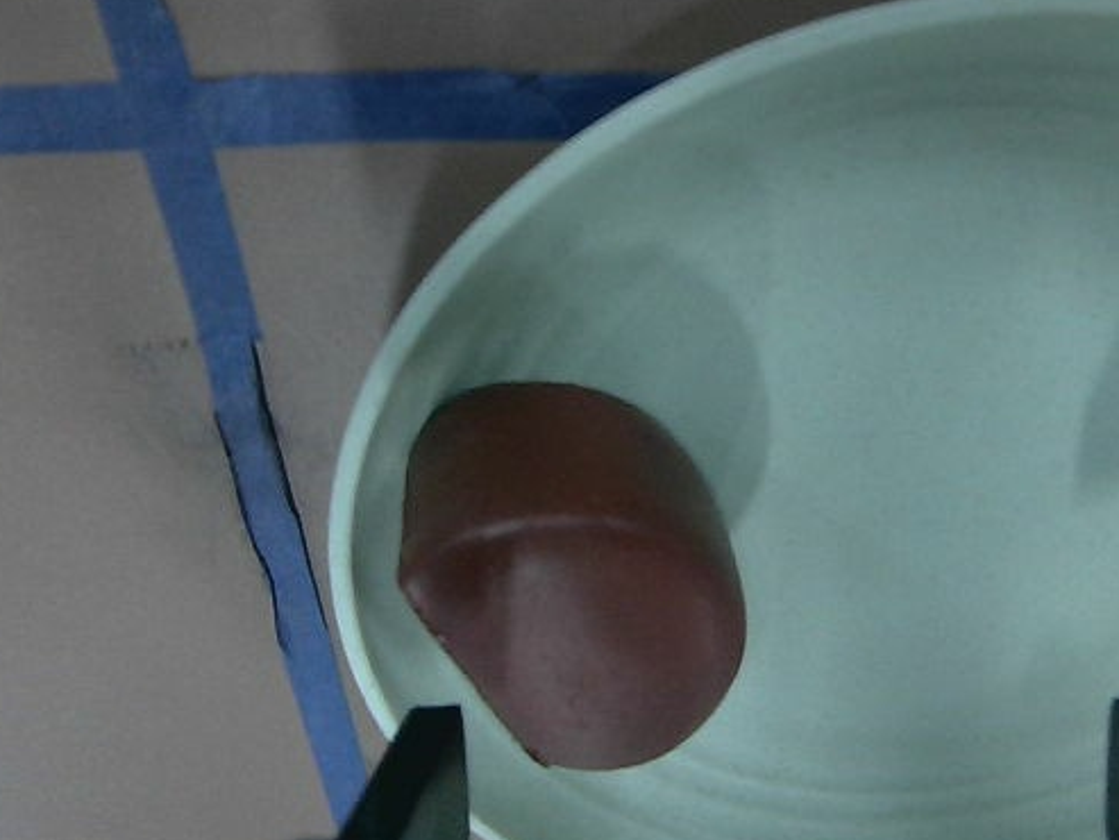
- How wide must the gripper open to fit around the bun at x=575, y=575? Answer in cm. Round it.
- 6 cm.
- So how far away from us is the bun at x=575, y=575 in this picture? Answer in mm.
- 142 mm.
